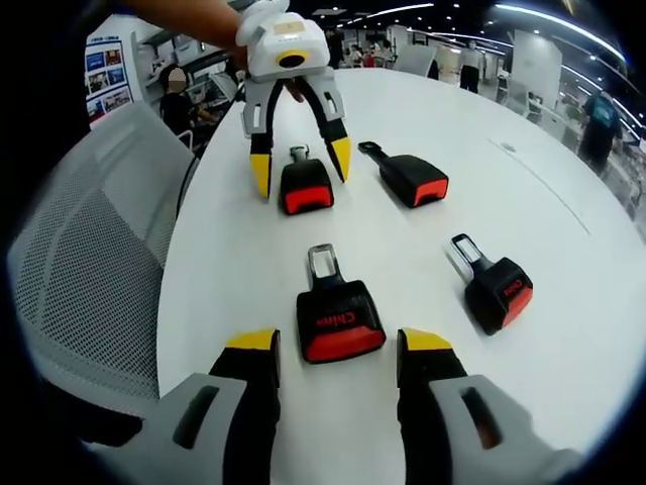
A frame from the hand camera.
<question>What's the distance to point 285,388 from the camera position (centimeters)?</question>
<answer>11 cm.</answer>
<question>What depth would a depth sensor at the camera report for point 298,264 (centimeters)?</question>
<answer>18 cm.</answer>
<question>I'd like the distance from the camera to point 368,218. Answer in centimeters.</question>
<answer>21 cm.</answer>
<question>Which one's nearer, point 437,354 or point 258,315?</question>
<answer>Point 437,354.</answer>
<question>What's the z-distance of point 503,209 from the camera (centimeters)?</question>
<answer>20 cm.</answer>
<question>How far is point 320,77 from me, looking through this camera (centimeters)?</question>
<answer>18 cm.</answer>
